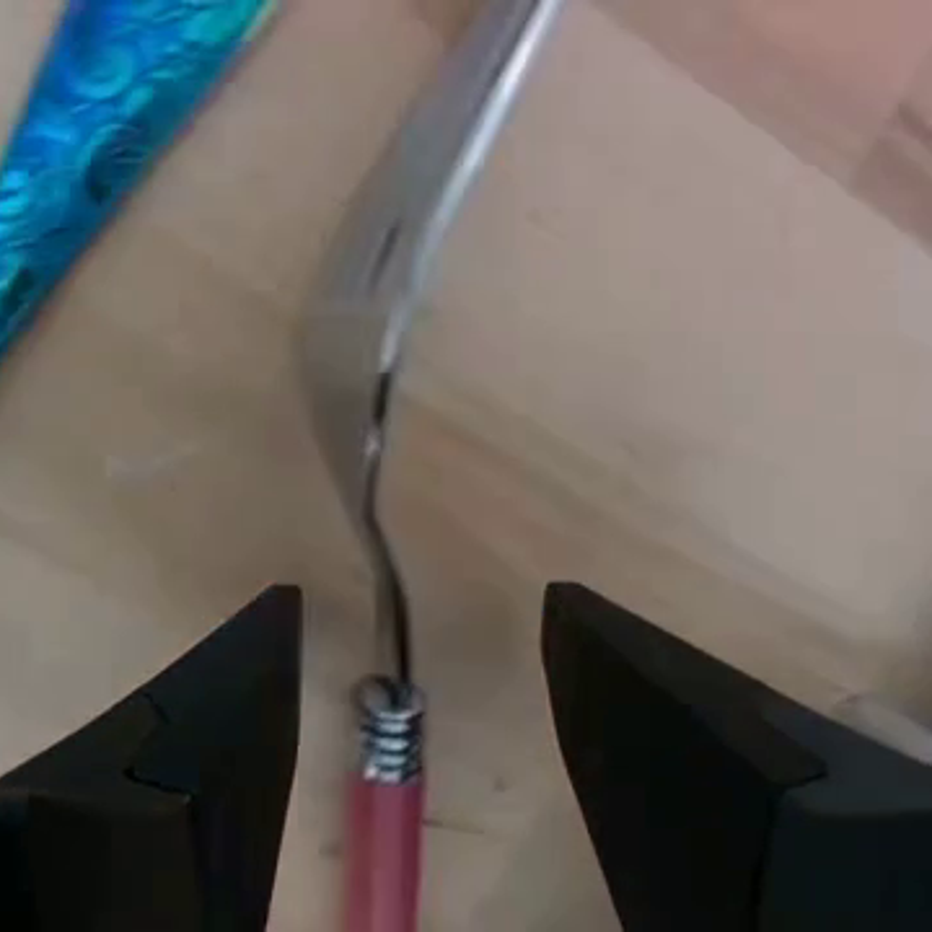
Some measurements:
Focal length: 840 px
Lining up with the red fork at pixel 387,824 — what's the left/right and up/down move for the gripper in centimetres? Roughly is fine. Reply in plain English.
1 centimetre left and 3 centimetres down, then it's aligned.
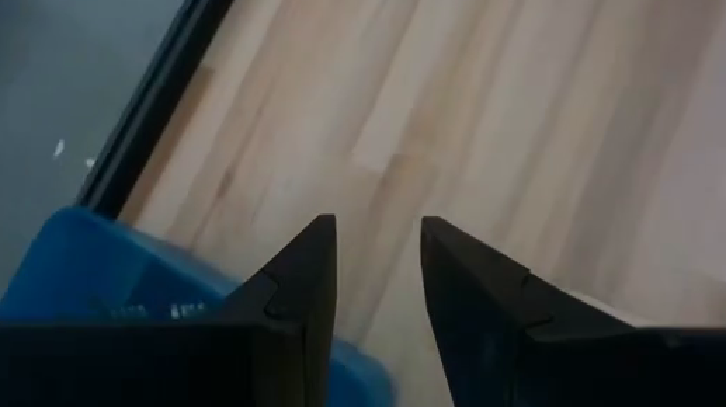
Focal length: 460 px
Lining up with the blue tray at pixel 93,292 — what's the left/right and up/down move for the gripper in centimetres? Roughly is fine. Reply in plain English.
15 centimetres left and 10 centimetres down, then it's aligned.
